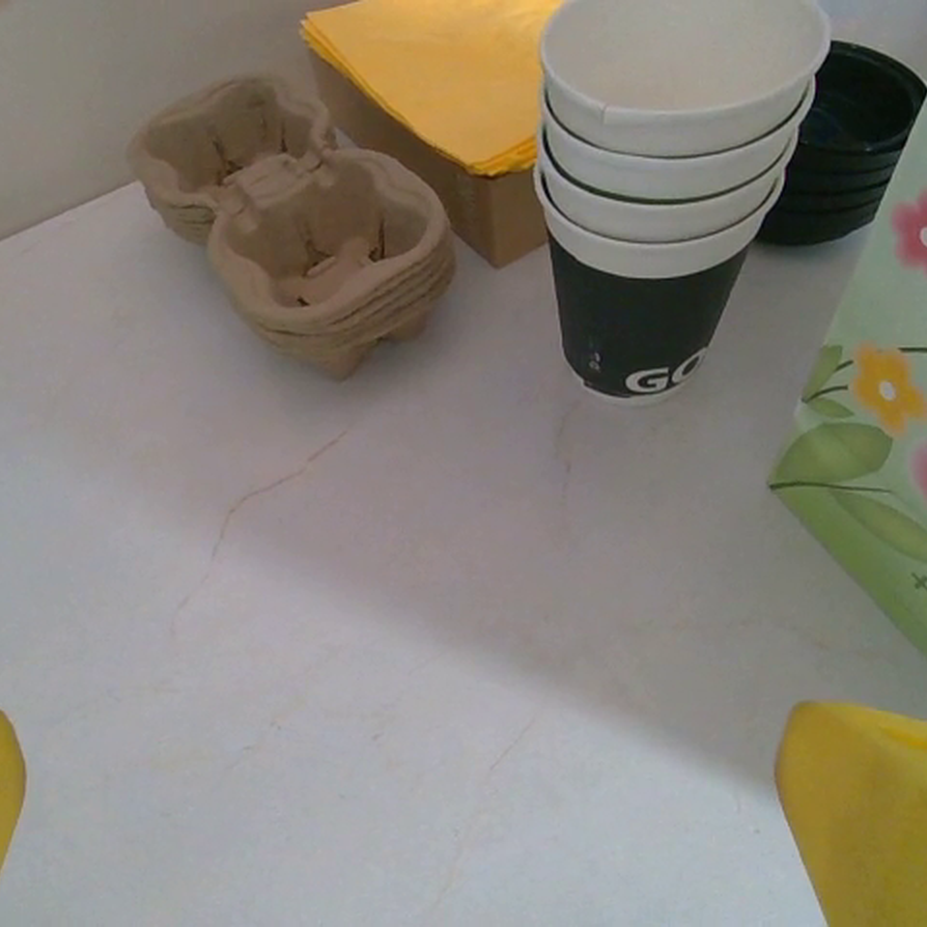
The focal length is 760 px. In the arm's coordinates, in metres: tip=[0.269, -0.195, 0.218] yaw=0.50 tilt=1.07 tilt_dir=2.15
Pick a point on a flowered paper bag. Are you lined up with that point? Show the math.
Flowered paper bag: pixel (891, 464)
Going straight down, the gripper lands at: (487, 905)
Offset right in the image ≈ 0.143 m
Offset up in the image ≈ 0.114 m
Image right, in the arm's axes = (cos(yaw), sin(yaw)) = (cos(0.50), sin(0.50)) = (0.878, 0.479)
Image up, in the arm's axes = (-sin(yaw), cos(yaw)) = (-0.479, 0.878)
Move = offset right × image right + offset up × image up = 0.143 × (0.878, 0.479) + 0.114 × (-0.479, 0.878) = (0.071, 0.169) m
Goal = tip + move = (0.269, -0.195) + (0.071, 0.169) = (0.340, -0.026) m
Length of the move = √(0.071² + 0.169²) = 0.183 m
Lined up (within 0.02 m)? 0.183 ≥ 0.02, so no
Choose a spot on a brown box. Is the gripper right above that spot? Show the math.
Brown box: pixel (495, 211)
Going straight down, the gripper lands at: (487, 905)
Offset right in the image ≈ 0.032 m
Offset up in the image ≈ 0.304 m
Image right, in the arm's axes = (cos(yaw), sin(yaw)) = (cos(0.50), sin(0.50)) = (0.878, 0.479)
Image up, in the arm's axes = (-sin(yaw), cos(yaw)) = (-0.479, 0.878)
Move = offset right × image right + offset up × image up = 0.032 × (0.878, 0.479) + 0.304 × (-0.479, 0.878) = (-0.118, 0.282) m
Goal = tip + move = (0.269, -0.195) + (-0.118, 0.282) = (0.151, 0.087) m
Length of the move = √((-0.118)² + 0.282²) = 0.306 m
Lined up (within 0.02 m)? 0.306 ≥ 0.02, so no
